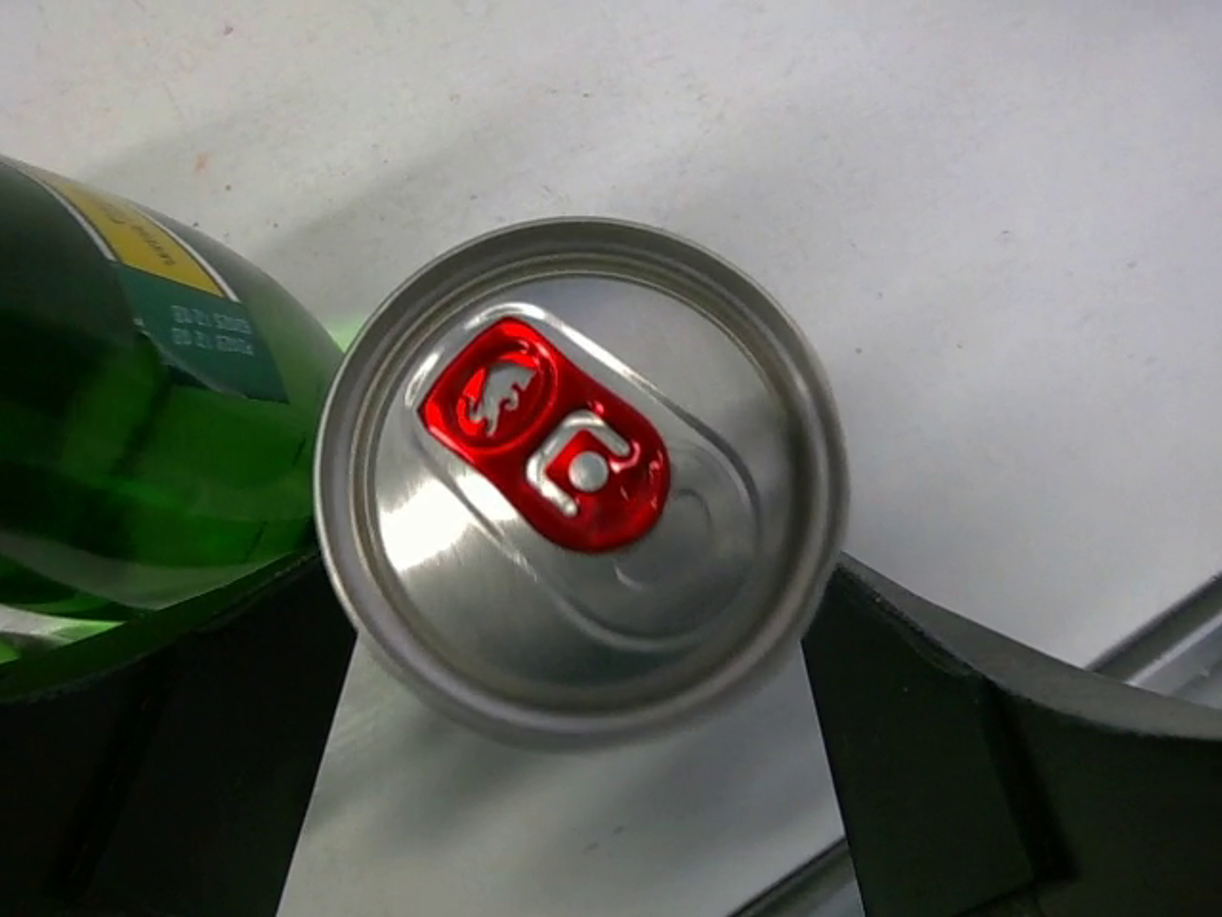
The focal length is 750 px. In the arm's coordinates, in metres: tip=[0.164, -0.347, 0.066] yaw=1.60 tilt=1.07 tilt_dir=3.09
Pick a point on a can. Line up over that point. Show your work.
Can: pixel (583, 476)
Going straight down, the gripper lands at: (578, 552)
Offset right in the image: about -0.007 m
Offset up in the image: about 0.002 m
Image right, in the arm's axes = (cos(yaw), sin(yaw)) = (cos(1.60), sin(1.60)) = (-0.029, 1.000)
Image up, in the arm's axes = (-sin(yaw), cos(yaw)) = (-1.000, -0.029)
Move = offset right * image right + offset up * image up = -0.007 * (-0.029, 1.000) + 0.002 * (-1.000, -0.029) = (-0.002, -0.007) m
Goal = tip + move = (0.164, -0.347) + (-0.002, -0.007) = (0.162, -0.354) m
Length of the move = sqrt((-0.002)^2 + (-0.007)^2) = 0.007 m
Lined up already (within 0.02 m)? 0.007 < 0.02, so yes
